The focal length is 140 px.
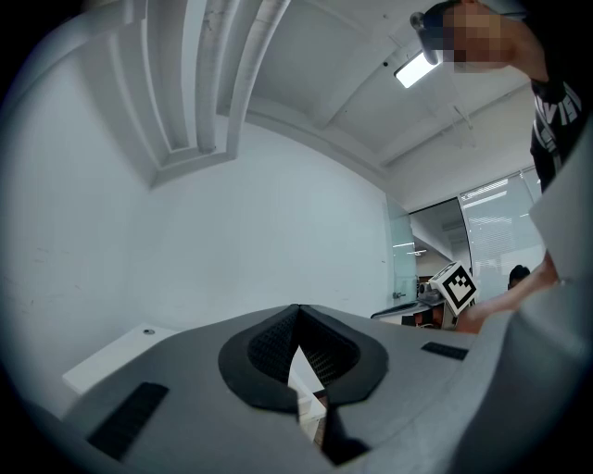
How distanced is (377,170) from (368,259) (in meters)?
1.977

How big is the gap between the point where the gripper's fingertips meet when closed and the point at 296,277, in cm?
94.2

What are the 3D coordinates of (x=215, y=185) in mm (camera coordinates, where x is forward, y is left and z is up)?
(878, 587, 368)

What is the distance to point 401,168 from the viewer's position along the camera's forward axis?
2297 mm

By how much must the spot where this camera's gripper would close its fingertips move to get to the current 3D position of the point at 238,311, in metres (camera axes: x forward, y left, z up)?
(0.674, 0.383, -0.419)

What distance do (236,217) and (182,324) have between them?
77.4cm

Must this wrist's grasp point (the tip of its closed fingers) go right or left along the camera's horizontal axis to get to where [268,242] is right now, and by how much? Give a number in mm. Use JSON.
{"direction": "left", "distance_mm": 219}

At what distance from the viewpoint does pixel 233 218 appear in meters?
0.900

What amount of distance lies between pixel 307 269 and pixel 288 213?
471 mm

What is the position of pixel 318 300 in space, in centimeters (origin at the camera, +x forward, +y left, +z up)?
(105.7, -16.3, -50.9)

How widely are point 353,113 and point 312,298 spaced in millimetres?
2572

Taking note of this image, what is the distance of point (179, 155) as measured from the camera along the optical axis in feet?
2.557

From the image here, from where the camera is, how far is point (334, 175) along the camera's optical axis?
148.6 cm

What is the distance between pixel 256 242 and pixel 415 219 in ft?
10.797

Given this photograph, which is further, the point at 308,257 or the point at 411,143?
the point at 411,143

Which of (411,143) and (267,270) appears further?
(411,143)

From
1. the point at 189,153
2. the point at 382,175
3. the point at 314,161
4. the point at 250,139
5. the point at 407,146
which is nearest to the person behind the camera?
the point at 189,153

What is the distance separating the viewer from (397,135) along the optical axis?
1.848 m

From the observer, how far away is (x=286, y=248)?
103.1 centimetres

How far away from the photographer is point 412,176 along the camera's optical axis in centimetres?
208.6

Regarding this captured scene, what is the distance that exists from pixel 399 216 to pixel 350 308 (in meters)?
1.681

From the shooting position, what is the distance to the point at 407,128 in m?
1.643

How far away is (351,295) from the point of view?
122.7 cm

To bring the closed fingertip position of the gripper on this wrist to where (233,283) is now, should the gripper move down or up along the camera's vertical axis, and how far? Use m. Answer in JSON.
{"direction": "down", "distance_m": 0.241}

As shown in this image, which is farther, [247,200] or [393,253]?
[393,253]

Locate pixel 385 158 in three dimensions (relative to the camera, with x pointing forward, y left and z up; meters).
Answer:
(2.217, -1.690, 1.511)

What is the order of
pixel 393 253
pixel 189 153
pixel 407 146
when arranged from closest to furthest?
1. pixel 189 153
2. pixel 393 253
3. pixel 407 146
